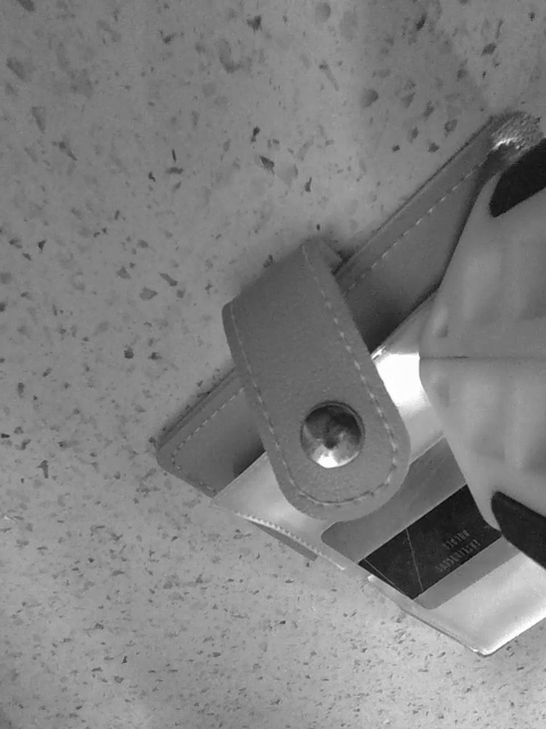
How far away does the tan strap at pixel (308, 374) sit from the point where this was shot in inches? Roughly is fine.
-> 3 inches.
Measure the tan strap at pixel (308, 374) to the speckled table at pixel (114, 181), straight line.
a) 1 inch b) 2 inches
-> b
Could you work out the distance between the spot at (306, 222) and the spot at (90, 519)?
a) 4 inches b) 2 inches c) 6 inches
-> a
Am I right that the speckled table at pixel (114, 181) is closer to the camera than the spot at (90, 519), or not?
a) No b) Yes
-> b
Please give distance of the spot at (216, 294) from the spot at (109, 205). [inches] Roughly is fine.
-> 1 inch.
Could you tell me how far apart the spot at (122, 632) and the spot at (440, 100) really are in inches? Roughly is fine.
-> 7 inches.
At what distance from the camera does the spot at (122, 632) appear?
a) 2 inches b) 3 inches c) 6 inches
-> c
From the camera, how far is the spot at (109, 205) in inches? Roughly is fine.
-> 3 inches.
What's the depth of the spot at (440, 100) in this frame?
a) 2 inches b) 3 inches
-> b
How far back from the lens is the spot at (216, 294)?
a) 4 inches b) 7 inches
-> a
